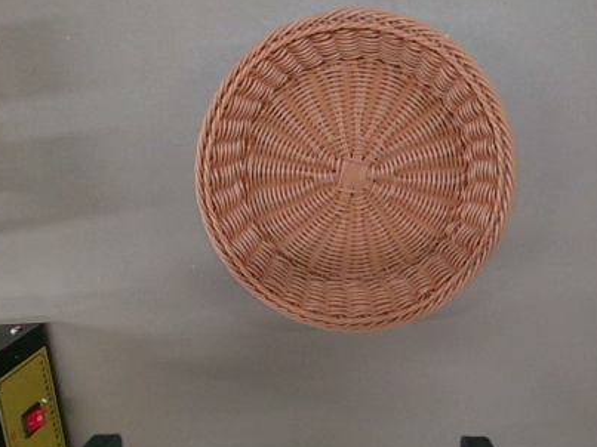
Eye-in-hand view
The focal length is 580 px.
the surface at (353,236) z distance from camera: 58 cm.
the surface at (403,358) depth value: 61 cm.
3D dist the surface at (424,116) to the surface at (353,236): 14 cm.
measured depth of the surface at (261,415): 64 cm.
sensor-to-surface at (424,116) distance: 55 cm.
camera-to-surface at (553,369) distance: 60 cm.
